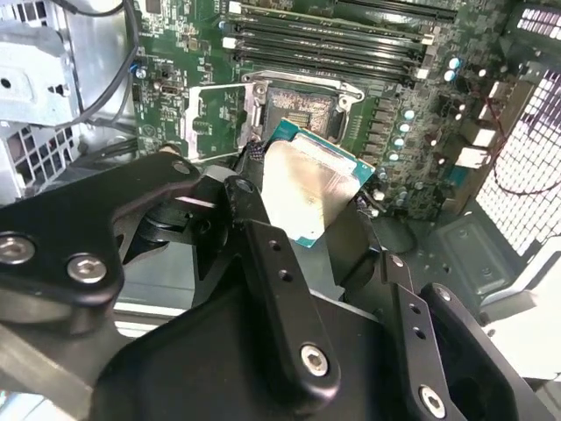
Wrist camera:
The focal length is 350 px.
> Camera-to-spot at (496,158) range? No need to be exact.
28 centimeters
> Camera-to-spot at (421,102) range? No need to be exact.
29 centimeters
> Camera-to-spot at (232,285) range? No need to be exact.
8 centimeters
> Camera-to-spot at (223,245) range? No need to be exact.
10 centimeters
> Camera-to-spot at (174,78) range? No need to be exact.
29 centimeters
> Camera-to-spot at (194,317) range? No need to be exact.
7 centimeters
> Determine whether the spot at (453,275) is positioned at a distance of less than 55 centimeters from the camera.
yes
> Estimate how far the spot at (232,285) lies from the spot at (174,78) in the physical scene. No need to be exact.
25 centimeters
